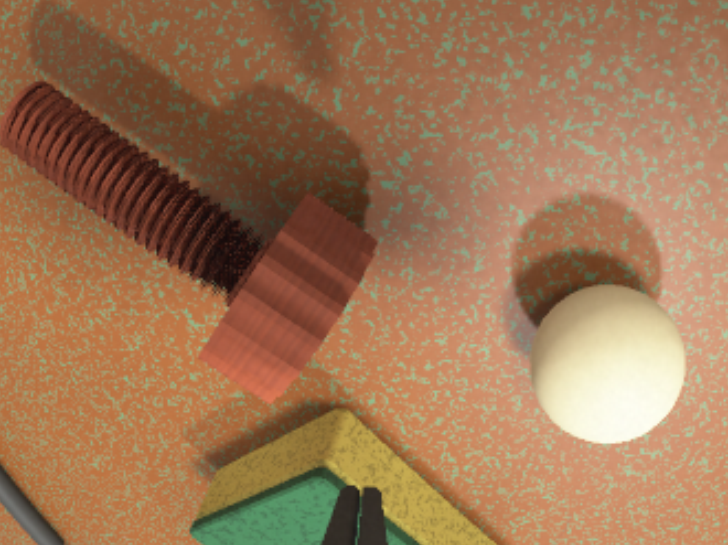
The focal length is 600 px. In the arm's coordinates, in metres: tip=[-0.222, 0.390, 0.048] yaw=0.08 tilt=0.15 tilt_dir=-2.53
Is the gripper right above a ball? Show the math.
Ball: at (607, 365)
Going straight down, the gripper lands at: (419, 268)
Gap right in the image ≈ 0.046 m
Gap up in the image ≈ -0.001 m
Image right, in the arm's axes = (cos(yaw), sin(yaw)) = (cos(0.08), sin(0.08)) = (0.997, 0.080)
Image up, in the arm's axes = (-sin(yaw), cos(yaw)) = (-0.080, 0.997)
Move = gap right × image right + gap up × image up = 0.046 × (0.997, 0.080) + (-0.001) × (-0.080, 0.997) = (0.046, 0.003) m
Target = tip + move = (-0.222, 0.390) + (0.046, 0.003) = (-0.176, 0.393) m
Distance to move = √(0.046² + 0.003²) = 0.046 m
Lined up (within 0.02 m)? 0.046 ≥ 0.02, so no
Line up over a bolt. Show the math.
Bolt: at (204, 239)
Going straight down, the gripper lands at: (419, 268)
Gap right in the image ≈ -0.045 m
Gap up in the image ≈ 0.022 m
Image right, in the arm's axes = (cos(yaw), sin(yaw)) = (cos(0.08), sin(0.08)) = (0.997, 0.080)
Image up, in the arm's axes = (-sin(yaw), cos(yaw)) = (-0.080, 0.997)
Move = gap right × image right + gap up × image up = -0.045 × (0.997, 0.080) + 0.022 × (-0.080, 0.997) = (-0.047, 0.018) m
Target = tip + move = (-0.222, 0.390) + (-0.047, 0.018) = (-0.269, 0.408) m
Distance to move = √((-0.047)² + 0.018²) = 0.050 m
Lined up before the move (within 0.02 m)? 0.050 ≥ 0.02, so no
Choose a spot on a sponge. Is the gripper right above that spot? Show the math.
Sponge: at (426, 535)
Going straight down, the gripper lands at: (419, 268)
Gap right in the image ≈ 0.006 m
Gap up in the image ≈ -0.089 m
Image right, in the arm's axes = (cos(yaw), sin(yaw)) = (cos(0.08), sin(0.08)) = (0.997, 0.080)
Image up, in the arm's axes = (-sin(yaw), cos(yaw)) = (-0.080, 0.997)
Move = gap right × image right + gap up × image up = 0.006 × (0.997, 0.080) + (-0.089) × (-0.080, 0.997) = (0.013, -0.088) m
Target = tip + move = (-0.222, 0.390) + (0.013, -0.088) = (-0.209, 0.302) m
Distance to move = √(0.013² + (-0.088)²) = 0.089 m
Lined up (within 0.02 m)? 0.089 ≥ 0.02, so no
